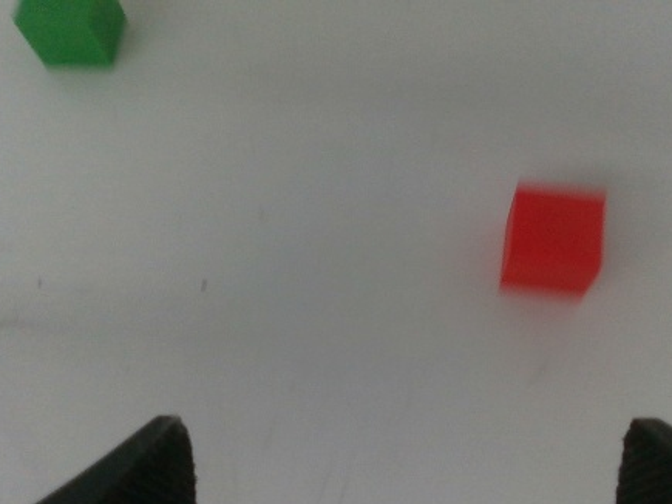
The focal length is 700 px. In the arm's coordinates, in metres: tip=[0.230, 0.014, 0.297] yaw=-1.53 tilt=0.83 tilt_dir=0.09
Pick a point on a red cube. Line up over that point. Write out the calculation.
Red cube: pixel (553, 240)
Spot straight below the gripper: below the image
Gap right in the image ≈ 0.080 m
Gap up in the image ≈ 0.169 m
Image right, in the arm's axes = (cos(yaw), sin(yaw)) = (cos(-1.53), sin(-1.53)) = (0.041, -0.999)
Image up, in the arm's axes = (-sin(yaw), cos(yaw)) = (0.999, 0.041)
Move = gap right * image right + gap up * image up = 0.080 * (0.041, -0.999) + 0.169 * (0.999, 0.041) = (0.172, -0.073) m
New position = tip + move = (0.230, 0.014) + (0.172, -0.073) = (0.402, -0.059) m
Distance to move = sqrt(0.172^2 + (-0.073)^2) = 0.187 m
Lined up to begin with (within 0.02 m)? 0.187 >= 0.02, so no
